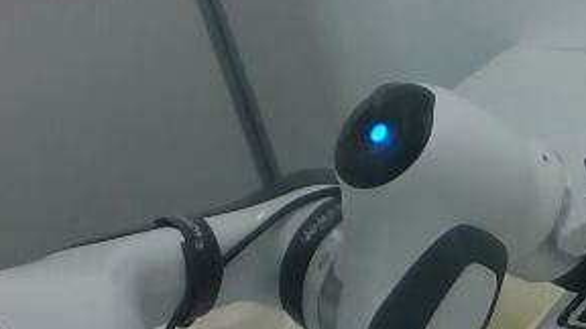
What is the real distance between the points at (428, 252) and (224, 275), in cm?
13.8
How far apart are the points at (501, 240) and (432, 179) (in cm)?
7.9
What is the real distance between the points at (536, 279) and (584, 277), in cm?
4.2
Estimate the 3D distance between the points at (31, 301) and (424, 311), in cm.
22.8
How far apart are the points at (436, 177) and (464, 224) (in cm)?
4.1
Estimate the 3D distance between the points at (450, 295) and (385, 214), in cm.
6.2
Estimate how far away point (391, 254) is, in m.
0.716
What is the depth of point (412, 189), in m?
0.697
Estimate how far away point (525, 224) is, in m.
0.770
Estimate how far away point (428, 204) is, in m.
0.708
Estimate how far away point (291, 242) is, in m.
0.775
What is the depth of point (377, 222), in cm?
71.1
